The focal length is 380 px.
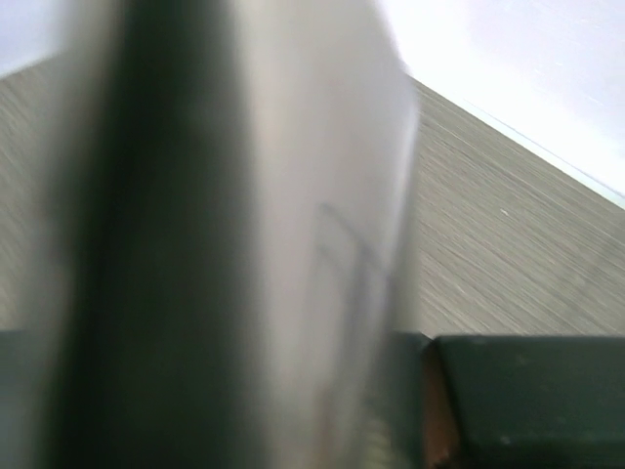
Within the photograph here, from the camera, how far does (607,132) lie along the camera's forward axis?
1.175ft

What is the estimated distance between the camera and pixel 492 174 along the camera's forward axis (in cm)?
36.6

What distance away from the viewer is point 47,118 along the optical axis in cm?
35.3

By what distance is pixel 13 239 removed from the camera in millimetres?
286

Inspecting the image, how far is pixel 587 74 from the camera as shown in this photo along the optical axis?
34.2cm

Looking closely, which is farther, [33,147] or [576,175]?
[576,175]

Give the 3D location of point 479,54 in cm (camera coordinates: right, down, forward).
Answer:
(17.2, -18.8, 39.6)

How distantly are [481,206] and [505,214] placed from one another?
0.022 m

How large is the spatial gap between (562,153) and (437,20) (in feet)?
0.632

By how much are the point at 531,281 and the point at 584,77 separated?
0.197 metres

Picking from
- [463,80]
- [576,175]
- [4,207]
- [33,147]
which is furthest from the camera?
[463,80]

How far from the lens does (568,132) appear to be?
1.250 ft

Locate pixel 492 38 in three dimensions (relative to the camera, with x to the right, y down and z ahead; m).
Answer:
(0.178, -0.195, 0.378)

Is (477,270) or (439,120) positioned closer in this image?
(477,270)

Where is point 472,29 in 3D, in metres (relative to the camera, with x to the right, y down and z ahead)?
(0.161, -0.208, 0.386)

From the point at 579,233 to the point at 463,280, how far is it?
0.130 meters

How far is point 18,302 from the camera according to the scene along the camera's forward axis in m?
0.264

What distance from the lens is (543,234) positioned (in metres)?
0.336

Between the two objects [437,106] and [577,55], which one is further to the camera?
[437,106]

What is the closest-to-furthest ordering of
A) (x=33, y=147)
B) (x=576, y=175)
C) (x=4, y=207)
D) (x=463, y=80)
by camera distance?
(x=4, y=207)
(x=33, y=147)
(x=576, y=175)
(x=463, y=80)

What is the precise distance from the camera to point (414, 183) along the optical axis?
352 mm

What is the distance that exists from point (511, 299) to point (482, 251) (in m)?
0.044

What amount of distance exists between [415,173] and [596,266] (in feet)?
0.567
